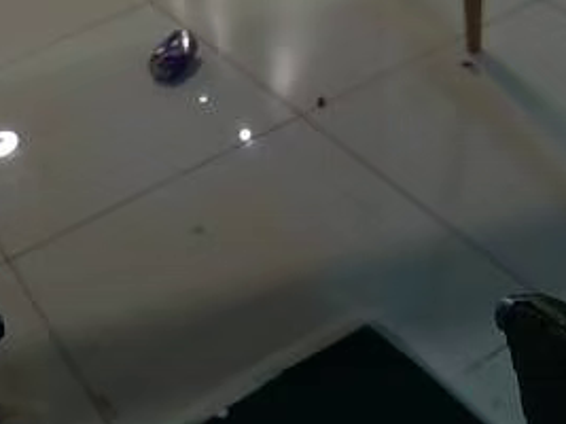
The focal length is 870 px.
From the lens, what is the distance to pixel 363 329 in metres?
1.12

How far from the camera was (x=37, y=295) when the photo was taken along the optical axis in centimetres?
119.4

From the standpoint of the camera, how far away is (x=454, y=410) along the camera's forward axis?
1.03 metres

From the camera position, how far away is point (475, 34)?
1538 millimetres

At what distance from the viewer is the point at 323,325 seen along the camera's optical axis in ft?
3.71

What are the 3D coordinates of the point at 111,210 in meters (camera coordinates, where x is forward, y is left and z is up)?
(1.316, 0.263, 0.001)

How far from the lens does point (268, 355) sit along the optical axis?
43.27 inches

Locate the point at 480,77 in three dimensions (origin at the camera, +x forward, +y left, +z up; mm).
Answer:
(1516, -332, 228)

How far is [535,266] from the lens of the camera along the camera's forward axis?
1.19m

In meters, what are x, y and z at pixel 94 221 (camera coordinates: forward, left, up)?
(1.301, 0.287, -0.015)

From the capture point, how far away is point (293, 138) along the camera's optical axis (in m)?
1.42

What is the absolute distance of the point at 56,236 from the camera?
1282 mm

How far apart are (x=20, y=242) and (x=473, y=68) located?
0.82 meters
